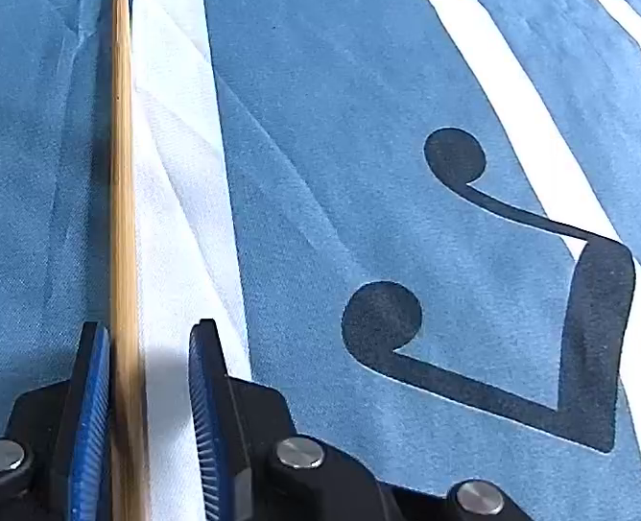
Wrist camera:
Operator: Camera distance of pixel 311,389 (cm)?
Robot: Approximately 13.5 cm.
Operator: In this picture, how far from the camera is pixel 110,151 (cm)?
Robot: Maybe 16.2 cm.
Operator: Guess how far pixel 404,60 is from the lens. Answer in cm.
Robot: I'd say 21.8 cm.
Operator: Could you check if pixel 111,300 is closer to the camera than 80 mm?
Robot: no
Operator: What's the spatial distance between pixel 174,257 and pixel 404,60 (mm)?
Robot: Somewhere around 125 mm.
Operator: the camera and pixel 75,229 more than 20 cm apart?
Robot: no
